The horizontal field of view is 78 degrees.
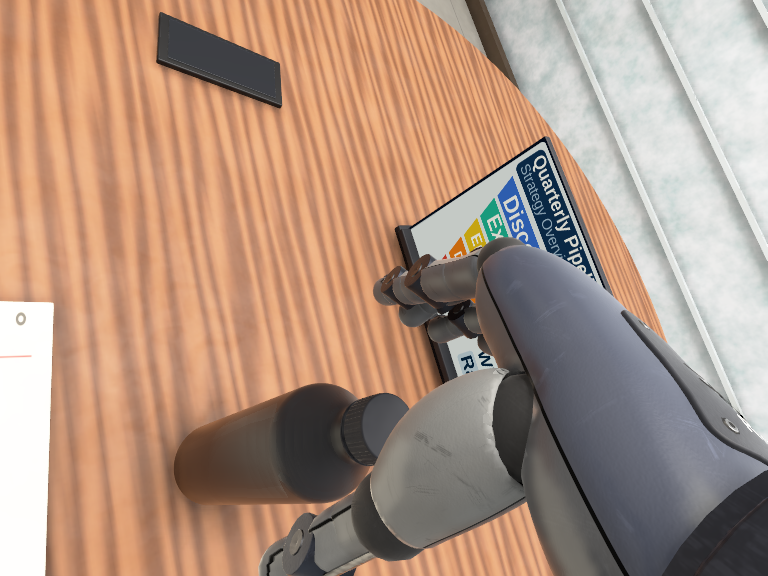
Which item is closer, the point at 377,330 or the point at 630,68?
the point at 377,330

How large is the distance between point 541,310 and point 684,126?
8.269 feet

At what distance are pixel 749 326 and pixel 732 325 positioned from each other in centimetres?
5.9

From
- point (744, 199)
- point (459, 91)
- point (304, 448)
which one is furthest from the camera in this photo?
point (744, 199)

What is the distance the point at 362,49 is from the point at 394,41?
0.318 feet

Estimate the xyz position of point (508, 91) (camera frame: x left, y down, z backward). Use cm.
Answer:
(-27.5, -43.3, -104.8)

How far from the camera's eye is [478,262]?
0.145 m

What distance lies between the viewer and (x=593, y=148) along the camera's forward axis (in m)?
2.440

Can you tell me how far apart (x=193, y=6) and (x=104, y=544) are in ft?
1.933

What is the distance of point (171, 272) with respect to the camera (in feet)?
1.505

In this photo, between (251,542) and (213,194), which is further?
(213,194)

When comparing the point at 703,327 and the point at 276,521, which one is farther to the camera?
the point at 703,327

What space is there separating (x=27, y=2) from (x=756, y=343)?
8.223ft

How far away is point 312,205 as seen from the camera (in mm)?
595

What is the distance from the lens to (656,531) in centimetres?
6.5

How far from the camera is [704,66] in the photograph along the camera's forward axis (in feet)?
6.743

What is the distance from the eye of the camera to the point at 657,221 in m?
2.206

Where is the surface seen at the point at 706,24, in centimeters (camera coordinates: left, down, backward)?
(-138.3, -113.0, -203.7)

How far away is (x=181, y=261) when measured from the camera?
0.469m

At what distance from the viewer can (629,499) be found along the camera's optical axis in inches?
2.71

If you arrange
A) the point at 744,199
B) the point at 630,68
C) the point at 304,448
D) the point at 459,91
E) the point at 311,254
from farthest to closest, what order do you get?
the point at 630,68
the point at 744,199
the point at 459,91
the point at 311,254
the point at 304,448

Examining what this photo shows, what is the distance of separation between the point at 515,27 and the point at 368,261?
104.88 inches

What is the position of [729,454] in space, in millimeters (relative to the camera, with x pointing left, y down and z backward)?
(-53, 26, -74)
